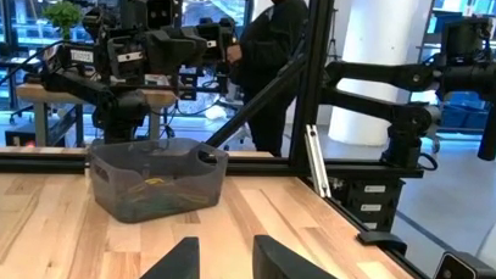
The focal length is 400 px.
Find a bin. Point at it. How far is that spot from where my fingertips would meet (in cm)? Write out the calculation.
Where the fingertips would meet: pixel (230, 254), depth ≈ 11.0 cm
Bin: pixel (126, 200), depth ≈ 54.2 cm
Ahead = object depth - fingertip depth = 54.2 - 11.0 = 43.2 cm
Right of the fingertips ≈ -10.3 cm
Down from the fingertips ≈ 0.1 cm
Total distance = sqrt(ahead^2 + right^2 + down^2) = sqrt(43.2^2 + (-10.3)^2 + 0.1^2) = 44.4 cm
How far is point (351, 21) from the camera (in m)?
3.536
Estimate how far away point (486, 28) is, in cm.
67.3
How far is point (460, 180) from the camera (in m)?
3.519
